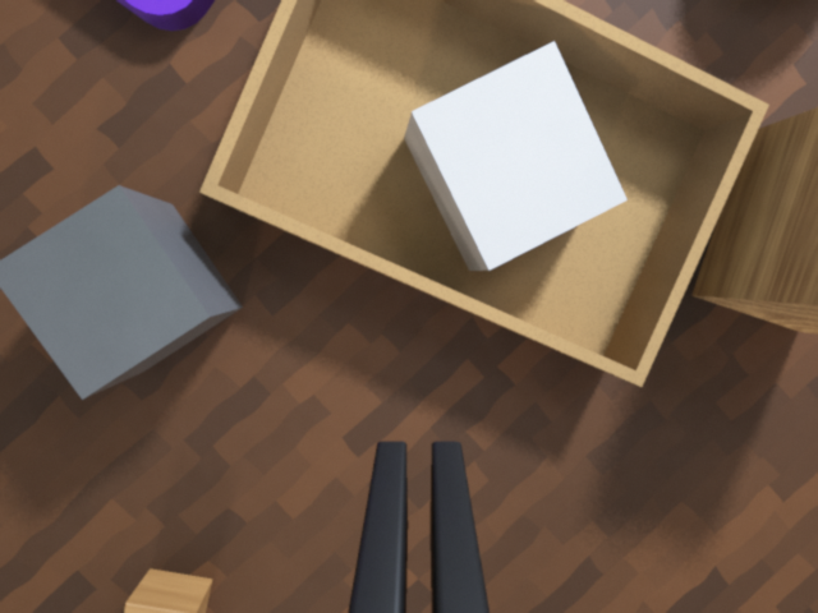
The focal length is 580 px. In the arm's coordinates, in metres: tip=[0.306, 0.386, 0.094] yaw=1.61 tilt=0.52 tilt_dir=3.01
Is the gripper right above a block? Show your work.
Block: pixel (513, 158)
Spot straight below the gripper: (384, 354)
Error right in the image ~ 0.048 m
Error up in the image ~ 0.082 m
Image right, in the arm's axes = (cos(yaw), sin(yaw)) = (cos(1.61), sin(1.61)) = (-0.039, 0.999)
Image up, in the arm's axes = (-sin(yaw), cos(yaw)) = (-0.999, -0.039)
Move = error right * image right + error up * image up = 0.048 * (-0.039, 0.999) + 0.082 * (-0.999, -0.039) = (-0.084, 0.045) m
Goal = tip + move = (0.306, 0.386) + (-0.084, 0.045) = (0.222, 0.431) m
Length of the move = sqrt((-0.084)**2 + 0.045**2) = 0.095 m
Lined up (within 0.02 m)? 0.095 >= 0.02, so no
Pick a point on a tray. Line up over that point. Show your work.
Tray: pixel (378, 199)
Spot straight below the gripper: (384, 354)
Error right in the image ~ -0.002 m
Error up in the image ~ 0.071 m
Image right, in the arm's axes = (cos(yaw), sin(yaw)) = (cos(1.61), sin(1.61)) = (-0.039, 0.999)
Image up, in the arm's axes = (-sin(yaw), cos(yaw)) = (-0.999, -0.039)
Move = error right * image right + error up * image up = -0.002 * (-0.039, 0.999) + 0.071 * (-0.999, -0.039) = (-0.071, -0.005) m
Goal = tip + move = (0.306, 0.386) + (-0.071, -0.005) = (0.235, 0.381) m
Length of the move = sqrt((-0.071)**2 + (-0.005)**2) = 0.071 m
Lined up already (within 0.02 m)? 0.071 >= 0.02, so no
